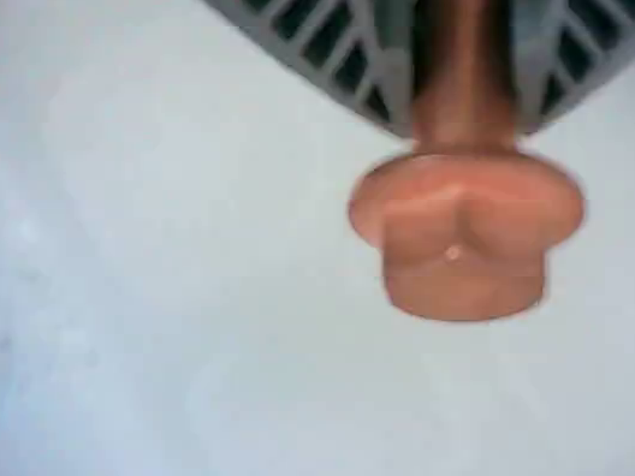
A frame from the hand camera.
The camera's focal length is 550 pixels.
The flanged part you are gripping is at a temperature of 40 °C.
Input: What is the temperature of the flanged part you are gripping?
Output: The flanged part is at 40 °C.
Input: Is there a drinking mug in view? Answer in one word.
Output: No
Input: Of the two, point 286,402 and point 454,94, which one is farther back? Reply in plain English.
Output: Point 286,402 lies farther out.
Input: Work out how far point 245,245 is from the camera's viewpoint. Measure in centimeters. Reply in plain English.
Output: I'd say 24 centimetres.
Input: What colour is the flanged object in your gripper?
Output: It is a copper-orange colour.
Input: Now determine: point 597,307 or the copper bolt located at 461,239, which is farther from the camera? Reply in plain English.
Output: Point 597,307, it's more distant.
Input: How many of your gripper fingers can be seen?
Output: Two fingers
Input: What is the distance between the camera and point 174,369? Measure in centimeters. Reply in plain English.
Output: About 24 centimetres.
